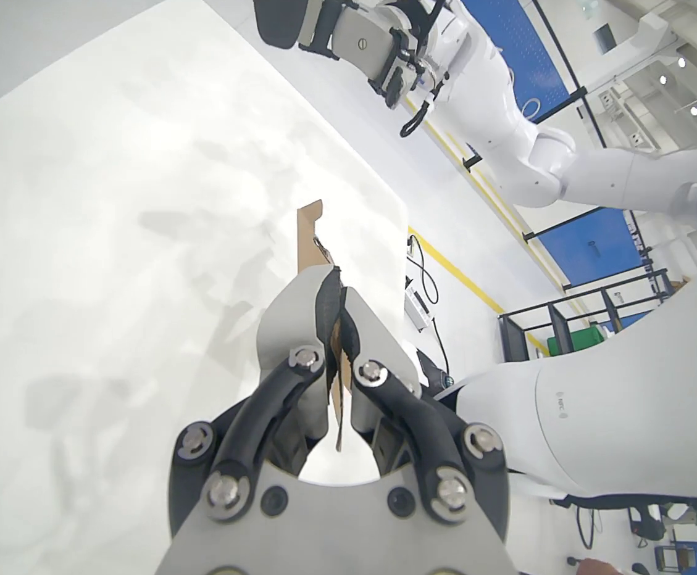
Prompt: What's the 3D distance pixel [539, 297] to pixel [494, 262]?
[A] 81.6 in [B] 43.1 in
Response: [B] 43.1 in

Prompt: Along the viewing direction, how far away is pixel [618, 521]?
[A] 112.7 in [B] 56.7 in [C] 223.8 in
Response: [A] 112.7 in

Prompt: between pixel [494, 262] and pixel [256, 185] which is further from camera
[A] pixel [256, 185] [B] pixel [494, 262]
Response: [B] pixel [494, 262]

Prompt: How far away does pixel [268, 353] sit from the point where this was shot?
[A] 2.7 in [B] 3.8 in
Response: [B] 3.8 in

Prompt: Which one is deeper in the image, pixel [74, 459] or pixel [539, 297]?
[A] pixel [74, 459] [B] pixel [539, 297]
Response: [B] pixel [539, 297]

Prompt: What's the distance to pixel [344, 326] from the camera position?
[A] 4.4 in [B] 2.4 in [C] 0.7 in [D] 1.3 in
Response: [A] 4.4 in

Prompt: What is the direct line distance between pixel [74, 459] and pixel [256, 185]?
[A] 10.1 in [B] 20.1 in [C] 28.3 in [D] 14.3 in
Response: [D] 14.3 in

